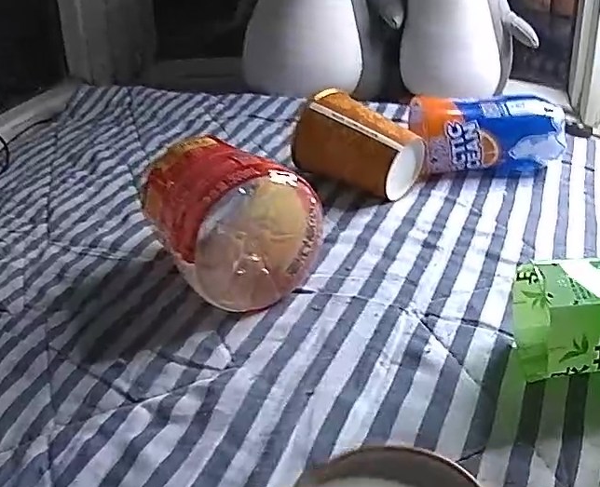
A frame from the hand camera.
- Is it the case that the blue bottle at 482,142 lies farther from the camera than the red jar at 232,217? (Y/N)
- Y
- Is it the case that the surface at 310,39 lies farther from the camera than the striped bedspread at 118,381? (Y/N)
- Y
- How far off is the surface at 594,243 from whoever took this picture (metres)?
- Estimated at 0.379 metres.
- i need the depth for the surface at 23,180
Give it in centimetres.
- It's roughly 58.1 centimetres from the lens.
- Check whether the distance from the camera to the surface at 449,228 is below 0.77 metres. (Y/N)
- Y
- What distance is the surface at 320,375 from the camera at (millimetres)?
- 289 millimetres.
